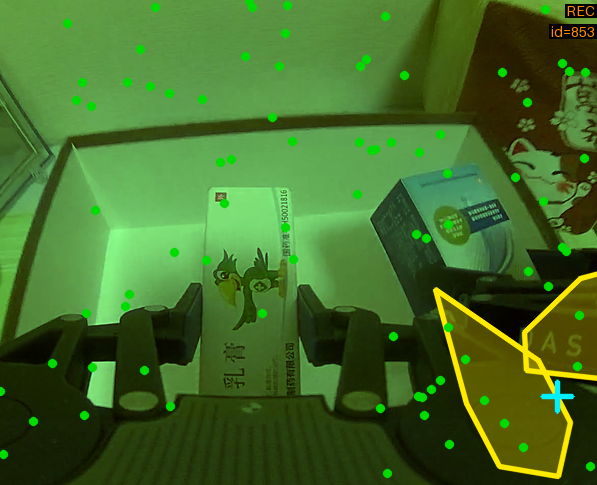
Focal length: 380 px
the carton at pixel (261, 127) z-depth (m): 0.270
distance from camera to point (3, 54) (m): 0.289
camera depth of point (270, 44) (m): 0.381
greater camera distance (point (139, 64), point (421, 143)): point (139, 64)
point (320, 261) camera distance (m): 0.336
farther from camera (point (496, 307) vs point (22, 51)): point (22, 51)
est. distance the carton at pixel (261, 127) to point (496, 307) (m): 0.213
